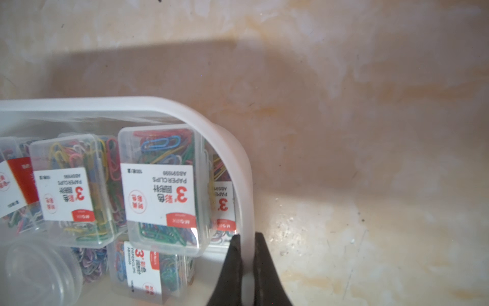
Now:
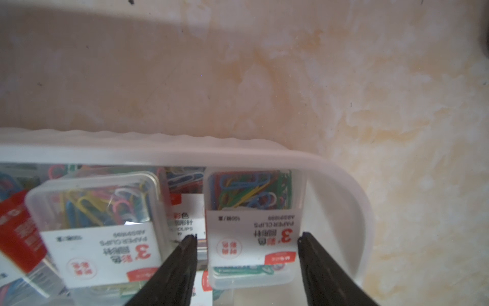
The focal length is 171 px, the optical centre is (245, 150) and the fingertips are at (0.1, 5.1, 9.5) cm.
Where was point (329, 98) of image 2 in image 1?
[328, 51]
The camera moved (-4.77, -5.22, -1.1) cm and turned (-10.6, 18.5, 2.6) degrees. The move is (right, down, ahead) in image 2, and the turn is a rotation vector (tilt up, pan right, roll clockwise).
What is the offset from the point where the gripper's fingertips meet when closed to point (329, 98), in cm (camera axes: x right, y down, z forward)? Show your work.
Same point in image 1: (328, 51)
Lens distortion: small
Without the rotation = (328, 51) rotated by (10.6, -18.5, -2.6) degrees = (268, 13)
Shift in y = 13 - 98 = -85 px
Pixels from centre = 13 - 150 = -137 px
Depth = (focal length * move down - pixels from centre * move ahead) / shift = (171 * (-5.22) - (-137) * (-1.1)) / (-85) = (-892.62 - 150.7) / (-85) = -1043.32 / (-85) = 12.3 cm
Right of the camera ≈ 5.9 cm
Down from the camera ≈ -3.5 cm
Offset = (right, down, depth) - fingertips = (5.9, -3.5, 12.3) - (0.1, 5.1, 9.5) = (5.8, -8.6, 2.8) cm
Would the fingertips close on that exact spot? no
